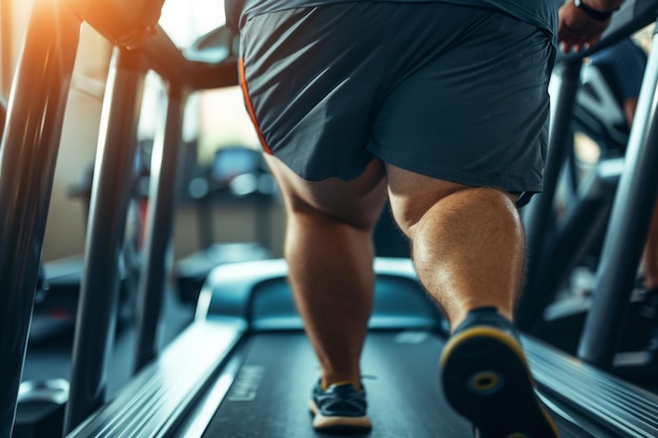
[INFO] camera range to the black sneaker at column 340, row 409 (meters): 1.6
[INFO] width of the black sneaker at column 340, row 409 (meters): 0.1
